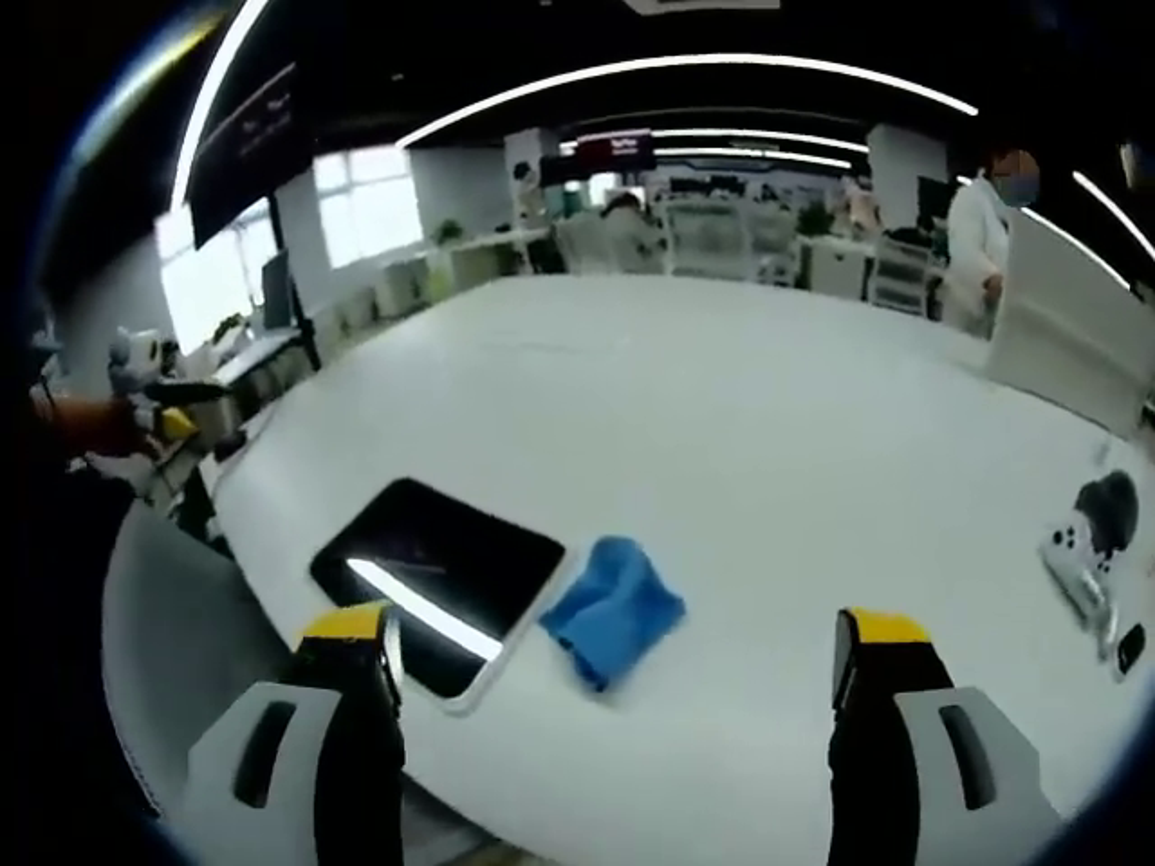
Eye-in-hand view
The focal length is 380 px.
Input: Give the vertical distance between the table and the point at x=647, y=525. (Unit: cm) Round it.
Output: 0 cm
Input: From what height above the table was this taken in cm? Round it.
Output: 25 cm
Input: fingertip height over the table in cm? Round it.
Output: 13 cm
